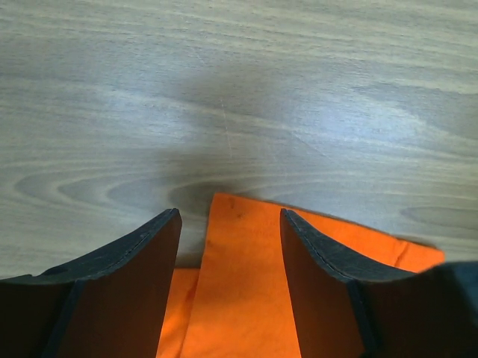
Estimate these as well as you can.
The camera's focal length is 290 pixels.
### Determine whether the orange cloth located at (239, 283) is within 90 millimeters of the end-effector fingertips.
Yes

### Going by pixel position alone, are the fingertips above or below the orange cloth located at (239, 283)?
Above

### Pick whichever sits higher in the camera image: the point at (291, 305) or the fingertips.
The fingertips

